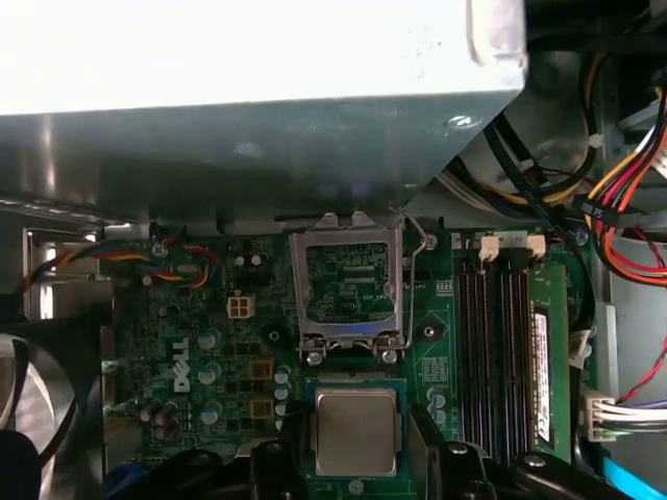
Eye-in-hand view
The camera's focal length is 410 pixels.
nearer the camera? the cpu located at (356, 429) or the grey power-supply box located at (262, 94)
The grey power-supply box.
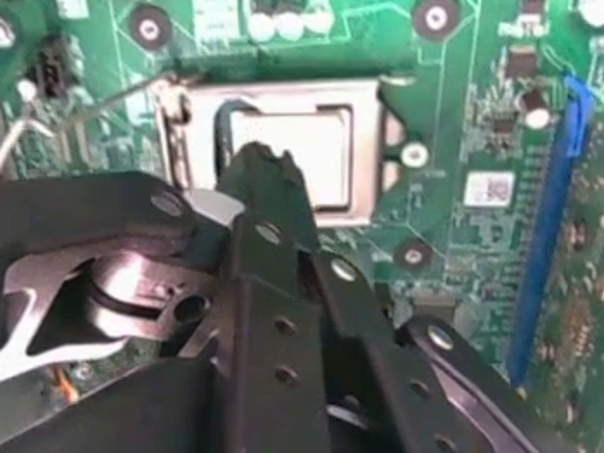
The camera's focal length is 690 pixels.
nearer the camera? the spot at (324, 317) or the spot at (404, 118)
The spot at (324, 317).
